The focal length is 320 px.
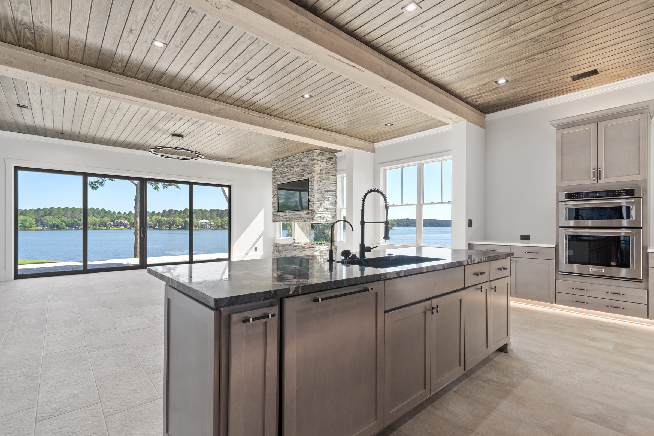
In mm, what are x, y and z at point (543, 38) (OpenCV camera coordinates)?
(2012, -1665, 2941)

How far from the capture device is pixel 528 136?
4676 mm

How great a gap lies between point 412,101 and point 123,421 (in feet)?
13.0

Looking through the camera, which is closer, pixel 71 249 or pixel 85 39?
pixel 85 39

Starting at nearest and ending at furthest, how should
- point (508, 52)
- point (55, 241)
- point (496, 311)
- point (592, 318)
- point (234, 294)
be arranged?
1. point (234, 294)
2. point (496, 311)
3. point (508, 52)
4. point (592, 318)
5. point (55, 241)

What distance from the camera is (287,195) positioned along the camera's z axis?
7867mm

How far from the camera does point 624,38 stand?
9.73ft

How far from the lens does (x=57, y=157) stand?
6348mm

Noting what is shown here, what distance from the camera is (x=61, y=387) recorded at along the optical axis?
2.16m

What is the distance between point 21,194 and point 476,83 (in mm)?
8208

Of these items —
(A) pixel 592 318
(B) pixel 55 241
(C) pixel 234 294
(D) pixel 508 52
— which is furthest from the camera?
(B) pixel 55 241

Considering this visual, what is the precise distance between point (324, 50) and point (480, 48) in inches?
62.9

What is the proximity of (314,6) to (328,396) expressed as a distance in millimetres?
2701

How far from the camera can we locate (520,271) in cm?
430

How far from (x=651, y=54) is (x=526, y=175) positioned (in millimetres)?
1823

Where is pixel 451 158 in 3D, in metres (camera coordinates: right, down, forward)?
(1.97, -0.94, 5.00)

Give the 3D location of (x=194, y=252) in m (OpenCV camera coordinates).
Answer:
(-3.46, 0.89, 8.25)

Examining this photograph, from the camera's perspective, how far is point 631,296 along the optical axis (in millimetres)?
3506

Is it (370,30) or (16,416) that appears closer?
(16,416)

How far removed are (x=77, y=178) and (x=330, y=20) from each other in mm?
6675

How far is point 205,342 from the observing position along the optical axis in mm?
1181

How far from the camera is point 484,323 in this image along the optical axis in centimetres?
242

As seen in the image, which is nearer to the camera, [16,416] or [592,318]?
[16,416]
